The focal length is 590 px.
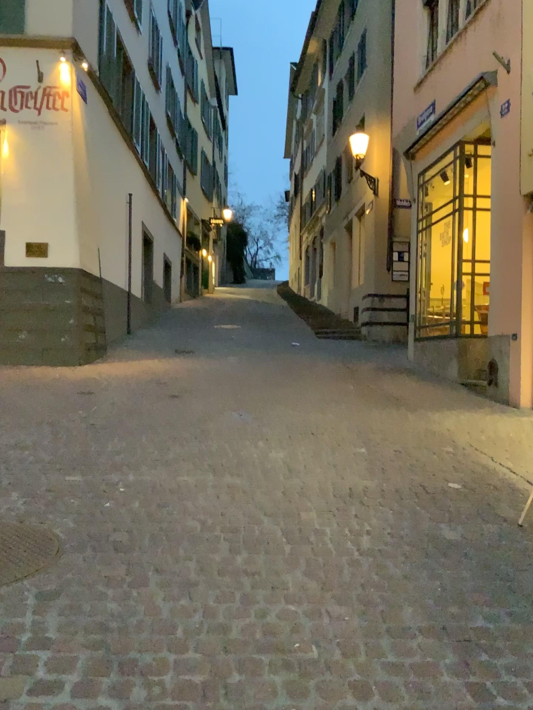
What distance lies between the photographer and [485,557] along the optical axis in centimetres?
286

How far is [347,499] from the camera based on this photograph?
353 cm

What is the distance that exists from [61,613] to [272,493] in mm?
1594

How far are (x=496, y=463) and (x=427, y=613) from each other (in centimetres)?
229

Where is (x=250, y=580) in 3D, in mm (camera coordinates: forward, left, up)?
(2506, 66, -988)

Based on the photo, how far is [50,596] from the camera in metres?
2.29

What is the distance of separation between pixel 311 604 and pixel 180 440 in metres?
2.47

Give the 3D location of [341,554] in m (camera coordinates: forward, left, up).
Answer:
(2.79, -0.36, -0.98)

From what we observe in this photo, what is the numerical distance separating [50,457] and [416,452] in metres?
2.70

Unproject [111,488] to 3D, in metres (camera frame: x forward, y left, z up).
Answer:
(3.51, 0.92, -0.84)

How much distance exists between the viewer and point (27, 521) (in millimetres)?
2959

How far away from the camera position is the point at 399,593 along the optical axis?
2471 mm

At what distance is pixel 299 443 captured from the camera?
473 centimetres

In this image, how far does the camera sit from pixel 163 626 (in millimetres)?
2123

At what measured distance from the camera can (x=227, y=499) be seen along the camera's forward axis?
3422 millimetres

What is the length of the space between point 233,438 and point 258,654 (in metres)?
2.86

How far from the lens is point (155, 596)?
232cm
